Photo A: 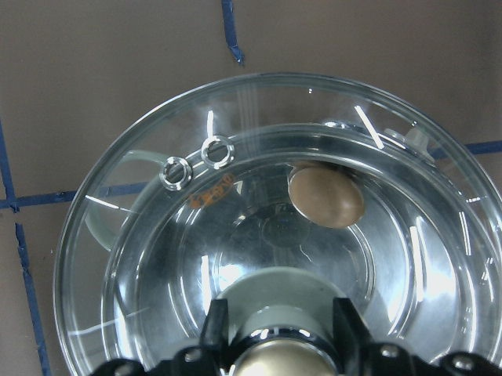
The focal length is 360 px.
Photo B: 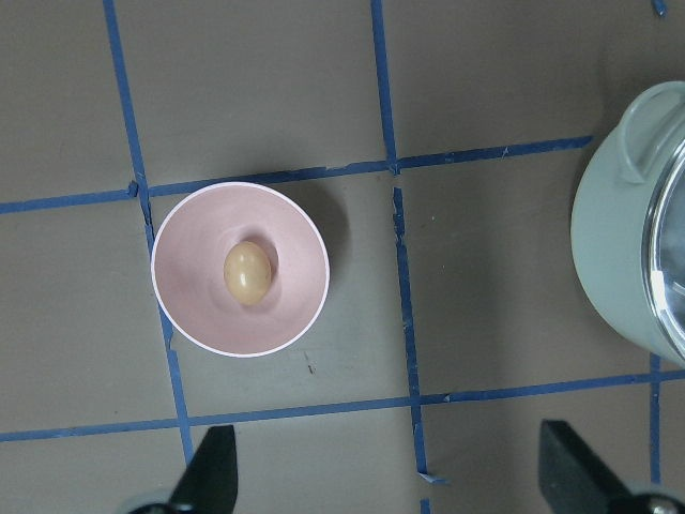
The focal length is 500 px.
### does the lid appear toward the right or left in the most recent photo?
right

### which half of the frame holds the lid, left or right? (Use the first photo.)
left

